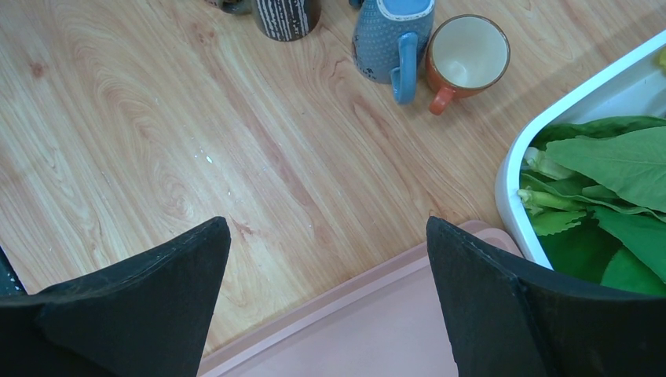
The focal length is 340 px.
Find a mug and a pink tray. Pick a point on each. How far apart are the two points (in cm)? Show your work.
Mug: at (468, 58), depth ≈ 27.5 cm
Pink tray: at (368, 330), depth ≈ 29.3 cm
Difference in the image plane ≈ 24.4 cm
Depth difference = 29.3 - 27.5 = 1.8 cm
Distance = sqrt(difference in the image plane^2 + depth difference^2) = sqrt(24.4^2 + 1.8^2) = 24.5 cm
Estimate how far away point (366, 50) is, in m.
0.286
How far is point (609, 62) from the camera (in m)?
0.322
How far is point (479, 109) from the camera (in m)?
0.321
